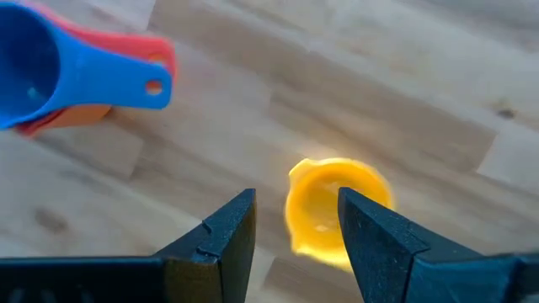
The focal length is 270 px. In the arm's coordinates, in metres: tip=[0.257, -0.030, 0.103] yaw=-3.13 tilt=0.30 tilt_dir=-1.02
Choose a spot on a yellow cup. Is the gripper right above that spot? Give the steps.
Yellow cup: pixel (318, 177)
Where the gripper would land: (308, 169)
Gap right in the image ≈ 0.008 m
Gap up in the image ≈ -0.010 m
Image right, in the arm's axes = (cos(yaw), sin(yaw)) = (cos(-3.13), sin(-3.13)) = (-1.000, -0.012)
Image up, in the arm's axes = (-sin(yaw), cos(yaw)) = (0.012, -1.000)
Move = gap right · image right + gap up · image up = 0.008 · (-1.000, -0.012) + (-0.010) · (0.012, -1.000) = (-0.008, 0.010) m
New position = tip + move = (0.257, -0.030) + (-0.008, 0.010) = (0.249, -0.020) m
Length of the move = √((-0.008)² + 0.010²) = 0.013 m
Lined up (within 0.02 m)? 0.013 < 0.02, so yes
